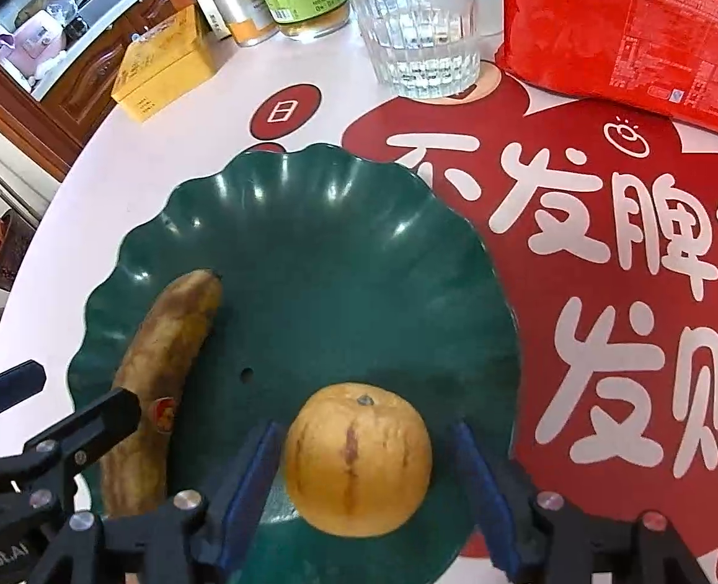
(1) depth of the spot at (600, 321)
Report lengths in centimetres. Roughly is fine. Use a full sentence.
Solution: The spot at (600, 321) is at a depth of 15 cm.
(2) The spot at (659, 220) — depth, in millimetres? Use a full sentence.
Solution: The spot at (659, 220) lies at roughly 160 mm from the camera.
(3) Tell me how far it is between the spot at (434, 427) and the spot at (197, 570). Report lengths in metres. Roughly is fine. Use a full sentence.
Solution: The real-world distance between the spot at (434, 427) and the spot at (197, 570) is approximately 0.10 m.
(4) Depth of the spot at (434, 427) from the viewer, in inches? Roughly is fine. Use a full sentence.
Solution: The spot at (434, 427) is at a depth of 5 in.
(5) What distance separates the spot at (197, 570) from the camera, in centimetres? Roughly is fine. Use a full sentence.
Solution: In this image, the depth of the spot at (197, 570) is roughly 5 cm.
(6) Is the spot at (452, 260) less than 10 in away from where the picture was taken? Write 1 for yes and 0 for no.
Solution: 1
